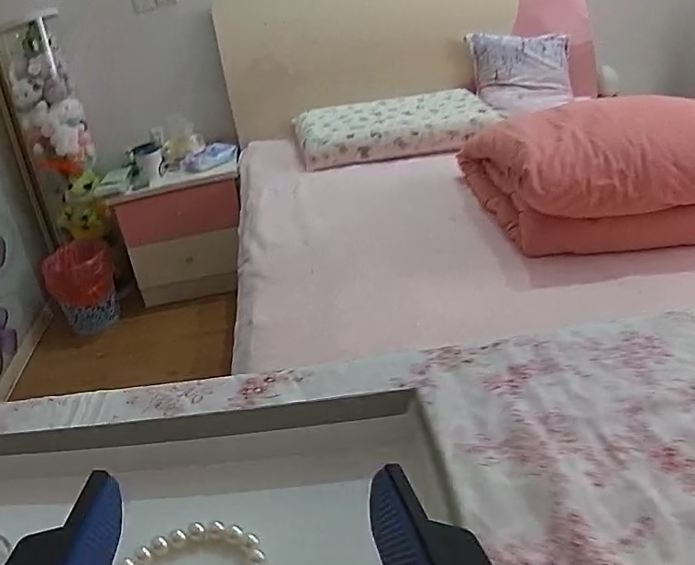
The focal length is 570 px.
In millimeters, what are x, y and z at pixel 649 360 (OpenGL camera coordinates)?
(199, -44, -329)

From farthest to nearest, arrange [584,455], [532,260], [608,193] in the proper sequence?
[532,260], [608,193], [584,455]

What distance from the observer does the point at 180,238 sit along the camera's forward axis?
6.305 feet

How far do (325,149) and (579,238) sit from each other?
0.881 metres

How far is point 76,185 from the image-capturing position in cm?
191.9

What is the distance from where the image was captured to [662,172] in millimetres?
1009

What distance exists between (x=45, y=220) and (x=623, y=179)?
212.5 centimetres

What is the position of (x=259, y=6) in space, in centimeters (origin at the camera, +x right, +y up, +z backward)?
(-28.4, 101.8, -189.1)

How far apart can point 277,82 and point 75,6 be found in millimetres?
847

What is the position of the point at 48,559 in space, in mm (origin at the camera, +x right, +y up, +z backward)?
(-49, -47, -77)

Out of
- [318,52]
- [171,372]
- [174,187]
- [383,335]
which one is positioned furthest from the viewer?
[318,52]

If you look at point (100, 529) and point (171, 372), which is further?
point (171, 372)

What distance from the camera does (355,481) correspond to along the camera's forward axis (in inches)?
10.61

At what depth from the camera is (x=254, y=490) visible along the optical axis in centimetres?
26.8

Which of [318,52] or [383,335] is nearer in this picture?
[383,335]

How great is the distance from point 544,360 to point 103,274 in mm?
1815

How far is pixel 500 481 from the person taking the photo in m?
0.260

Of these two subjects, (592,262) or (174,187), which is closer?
(592,262)

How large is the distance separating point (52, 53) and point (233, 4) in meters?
0.681

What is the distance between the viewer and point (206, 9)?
1.916 metres

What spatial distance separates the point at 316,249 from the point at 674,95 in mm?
2130

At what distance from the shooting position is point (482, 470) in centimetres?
26.8

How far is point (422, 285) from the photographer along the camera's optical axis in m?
1.066
